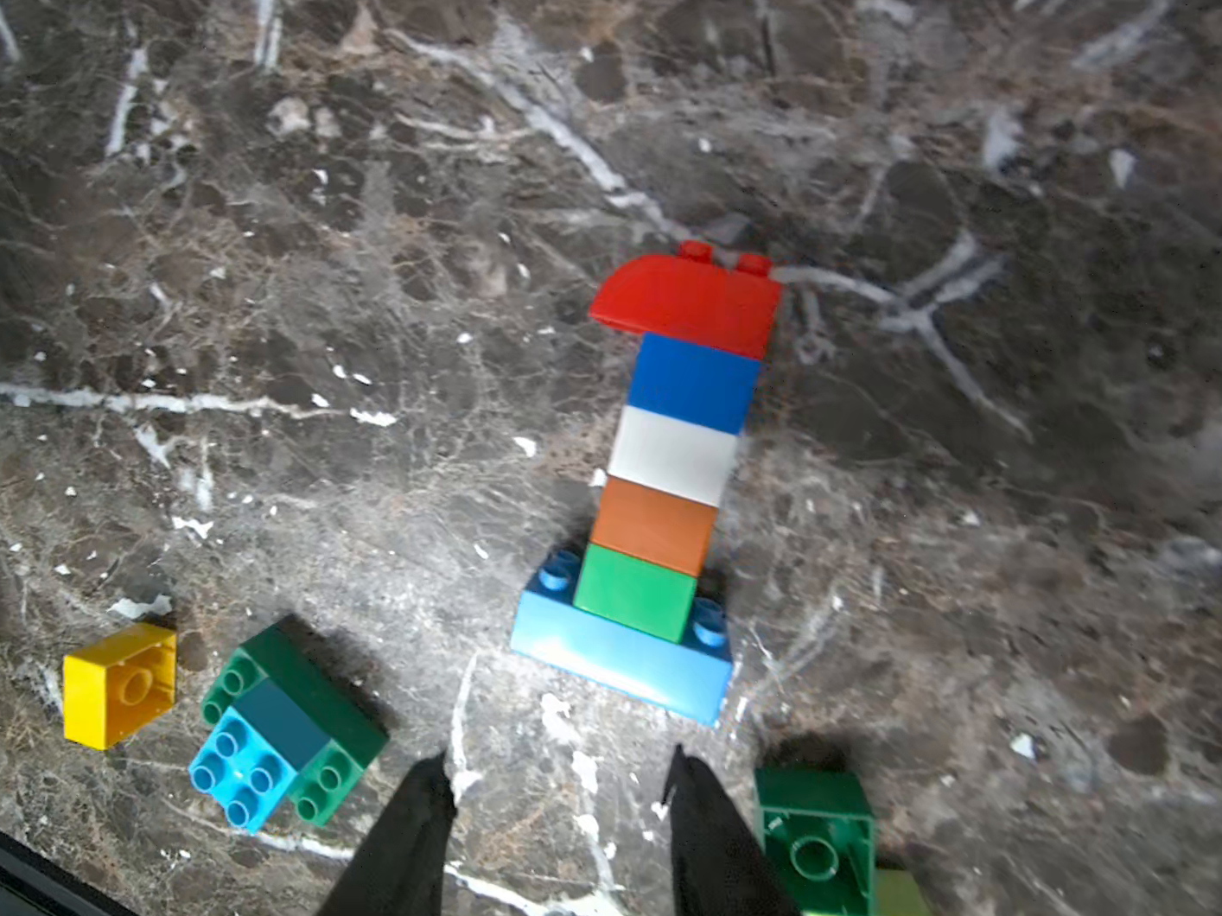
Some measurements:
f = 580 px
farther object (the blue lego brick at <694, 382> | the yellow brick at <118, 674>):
The yellow brick
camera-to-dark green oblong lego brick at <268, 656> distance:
9 inches
